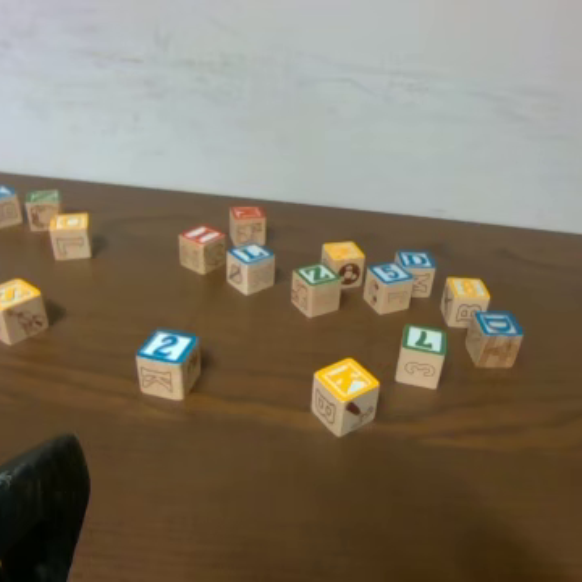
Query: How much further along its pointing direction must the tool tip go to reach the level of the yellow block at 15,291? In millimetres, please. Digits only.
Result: 255
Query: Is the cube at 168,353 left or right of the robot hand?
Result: left
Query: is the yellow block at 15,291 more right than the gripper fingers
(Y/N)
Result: N
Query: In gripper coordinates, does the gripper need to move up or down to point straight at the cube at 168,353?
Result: down
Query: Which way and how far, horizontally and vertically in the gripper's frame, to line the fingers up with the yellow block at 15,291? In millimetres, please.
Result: 231 left and 81 down
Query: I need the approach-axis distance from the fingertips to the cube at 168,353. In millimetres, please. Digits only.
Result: 206
